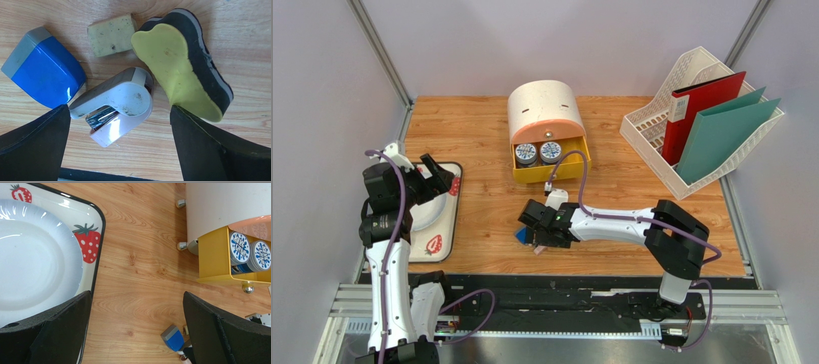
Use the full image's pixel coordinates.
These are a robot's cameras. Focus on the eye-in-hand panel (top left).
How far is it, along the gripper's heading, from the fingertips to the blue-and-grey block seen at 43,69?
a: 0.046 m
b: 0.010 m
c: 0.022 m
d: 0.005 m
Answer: c
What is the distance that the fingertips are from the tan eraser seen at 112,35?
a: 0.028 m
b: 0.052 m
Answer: b
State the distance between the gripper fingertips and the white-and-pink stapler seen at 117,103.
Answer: 0.010 m.
